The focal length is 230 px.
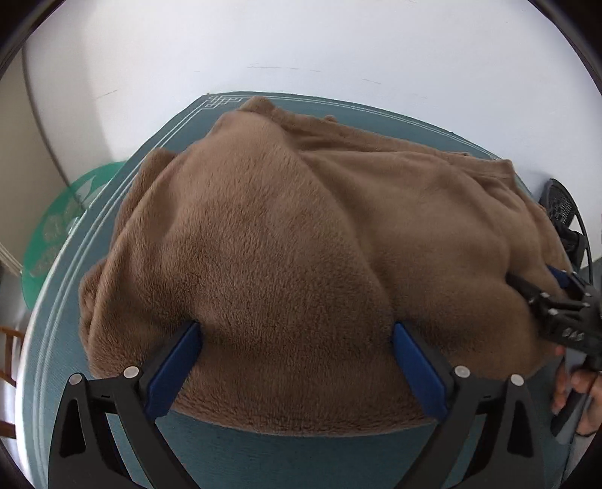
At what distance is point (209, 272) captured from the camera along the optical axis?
0.099 meters

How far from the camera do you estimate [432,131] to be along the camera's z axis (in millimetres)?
385

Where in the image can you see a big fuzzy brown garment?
[282,233]

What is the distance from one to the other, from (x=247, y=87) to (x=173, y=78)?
0.591ft

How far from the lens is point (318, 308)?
0.313 ft

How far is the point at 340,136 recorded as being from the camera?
0.682 feet

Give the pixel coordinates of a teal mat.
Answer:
(94, 232)

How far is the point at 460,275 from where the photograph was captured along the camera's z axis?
104 mm

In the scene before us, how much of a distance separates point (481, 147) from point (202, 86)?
0.702 m

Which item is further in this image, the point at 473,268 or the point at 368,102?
the point at 368,102

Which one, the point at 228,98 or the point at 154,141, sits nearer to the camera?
the point at 154,141

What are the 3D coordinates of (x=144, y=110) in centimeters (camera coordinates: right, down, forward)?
(-38.5, -36.1, 39.7)

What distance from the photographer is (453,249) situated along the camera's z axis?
112 millimetres

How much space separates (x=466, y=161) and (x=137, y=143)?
73.2 cm

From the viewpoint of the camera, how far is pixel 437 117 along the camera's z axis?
0.402 meters

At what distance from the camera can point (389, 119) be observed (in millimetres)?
370

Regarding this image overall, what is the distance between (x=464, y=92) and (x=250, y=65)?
0.484 m

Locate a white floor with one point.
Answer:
(301, 45)

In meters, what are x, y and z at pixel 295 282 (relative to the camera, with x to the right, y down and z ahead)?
(-0.001, 0.011, 0.096)

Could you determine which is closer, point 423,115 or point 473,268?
point 473,268
